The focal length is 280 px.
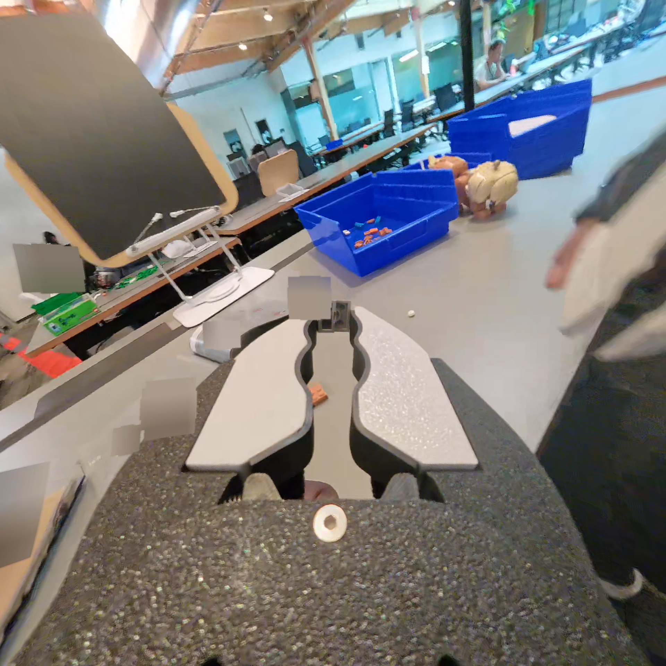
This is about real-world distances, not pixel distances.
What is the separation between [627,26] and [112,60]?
6.656m

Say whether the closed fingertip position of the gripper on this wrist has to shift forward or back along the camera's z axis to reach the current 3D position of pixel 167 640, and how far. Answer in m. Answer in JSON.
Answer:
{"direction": "back", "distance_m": 0.106}

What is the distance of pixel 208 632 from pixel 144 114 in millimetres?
805

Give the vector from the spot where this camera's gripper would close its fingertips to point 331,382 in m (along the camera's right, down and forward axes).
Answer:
(-0.001, 0.065, 0.167)

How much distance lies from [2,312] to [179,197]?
705.9 cm

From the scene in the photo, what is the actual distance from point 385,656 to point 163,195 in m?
0.733

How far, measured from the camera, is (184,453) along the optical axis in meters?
0.065

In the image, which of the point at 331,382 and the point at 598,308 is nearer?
the point at 598,308

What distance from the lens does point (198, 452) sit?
0.066 m

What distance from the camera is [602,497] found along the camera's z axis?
162 millimetres

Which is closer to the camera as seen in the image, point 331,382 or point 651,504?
point 651,504

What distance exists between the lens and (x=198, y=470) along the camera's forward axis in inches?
2.46

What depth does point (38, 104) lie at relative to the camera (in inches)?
19.44

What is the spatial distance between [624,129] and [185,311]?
4.318 feet

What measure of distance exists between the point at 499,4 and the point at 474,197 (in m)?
7.125

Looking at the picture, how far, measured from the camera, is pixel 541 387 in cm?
22.6

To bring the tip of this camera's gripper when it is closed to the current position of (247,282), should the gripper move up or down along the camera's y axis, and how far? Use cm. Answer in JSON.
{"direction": "up", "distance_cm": 10.8}

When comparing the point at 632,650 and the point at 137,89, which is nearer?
the point at 632,650

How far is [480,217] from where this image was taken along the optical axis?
1.649 feet

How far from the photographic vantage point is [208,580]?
4.3cm

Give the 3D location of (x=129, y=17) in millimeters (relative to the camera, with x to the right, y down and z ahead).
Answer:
(-2231, -3451, 3059)

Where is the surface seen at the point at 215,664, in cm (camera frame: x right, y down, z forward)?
(-1.6, 4.6, 3.9)

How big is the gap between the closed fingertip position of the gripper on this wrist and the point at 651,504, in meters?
0.204

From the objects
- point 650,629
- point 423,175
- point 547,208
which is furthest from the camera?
point 423,175

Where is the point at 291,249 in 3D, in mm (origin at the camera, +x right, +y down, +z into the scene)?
(-113, -227, 760)

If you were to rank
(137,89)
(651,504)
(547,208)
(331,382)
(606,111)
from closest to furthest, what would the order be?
1. (651,504)
2. (331,382)
3. (547,208)
4. (137,89)
5. (606,111)

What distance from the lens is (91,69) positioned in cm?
53.6
